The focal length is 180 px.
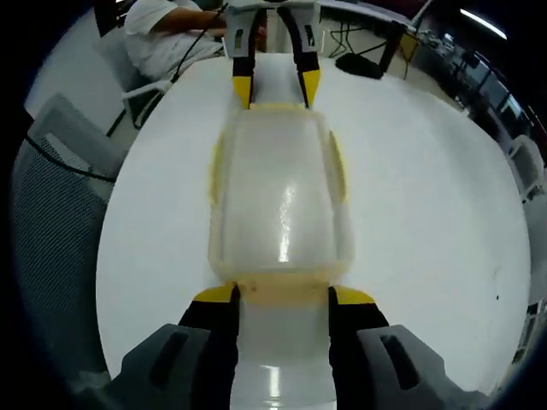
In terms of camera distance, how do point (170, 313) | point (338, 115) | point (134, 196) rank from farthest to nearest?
1. point (338, 115)
2. point (134, 196)
3. point (170, 313)

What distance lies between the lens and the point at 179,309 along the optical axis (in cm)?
11.3

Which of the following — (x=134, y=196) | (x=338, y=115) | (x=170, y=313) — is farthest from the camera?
(x=338, y=115)

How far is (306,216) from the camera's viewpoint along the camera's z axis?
0.475 ft

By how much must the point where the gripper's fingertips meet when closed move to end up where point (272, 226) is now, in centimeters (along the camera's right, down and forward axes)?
(-1.8, -4.1, 1.3)

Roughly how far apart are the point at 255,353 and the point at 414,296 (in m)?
0.146

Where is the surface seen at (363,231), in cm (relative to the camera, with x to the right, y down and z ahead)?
(7.0, 2.0, 14.1)

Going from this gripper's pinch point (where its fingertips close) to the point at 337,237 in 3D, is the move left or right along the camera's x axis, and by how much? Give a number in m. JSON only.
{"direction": "right", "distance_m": 0.034}

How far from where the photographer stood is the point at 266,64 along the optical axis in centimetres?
25.1

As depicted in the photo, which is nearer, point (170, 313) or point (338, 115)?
point (170, 313)

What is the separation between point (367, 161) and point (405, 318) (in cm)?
16.1

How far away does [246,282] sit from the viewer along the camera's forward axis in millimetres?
118

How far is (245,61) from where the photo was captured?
0.138 m

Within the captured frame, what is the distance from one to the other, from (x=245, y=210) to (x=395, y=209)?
0.456 ft

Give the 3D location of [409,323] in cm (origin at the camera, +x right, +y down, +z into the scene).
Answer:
(11.8, 10.6, 10.8)

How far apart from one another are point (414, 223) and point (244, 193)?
0.167 meters

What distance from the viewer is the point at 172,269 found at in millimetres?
125

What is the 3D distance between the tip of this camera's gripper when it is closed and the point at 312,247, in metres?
0.029

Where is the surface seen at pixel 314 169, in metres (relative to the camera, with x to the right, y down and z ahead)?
(0.031, -0.035, 0.162)

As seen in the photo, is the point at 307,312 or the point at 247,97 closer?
the point at 307,312

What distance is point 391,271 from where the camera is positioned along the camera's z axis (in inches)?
5.04

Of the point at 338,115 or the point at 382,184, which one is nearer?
the point at 382,184

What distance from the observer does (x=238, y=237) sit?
5.37 inches

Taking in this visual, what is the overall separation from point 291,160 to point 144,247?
0.162 m

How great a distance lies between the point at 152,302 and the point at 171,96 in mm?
295

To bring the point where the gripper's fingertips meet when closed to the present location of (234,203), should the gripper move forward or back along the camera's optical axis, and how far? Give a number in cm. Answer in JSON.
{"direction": "forward", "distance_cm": 2.0}

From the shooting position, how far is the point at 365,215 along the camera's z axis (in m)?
0.147
